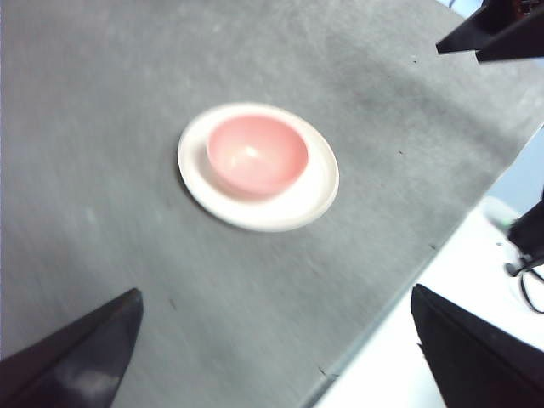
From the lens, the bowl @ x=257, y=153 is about 0.507 metres away.
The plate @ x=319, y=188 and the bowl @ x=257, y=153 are 0.094 metres apart.
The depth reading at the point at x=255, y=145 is 0.502 metres.
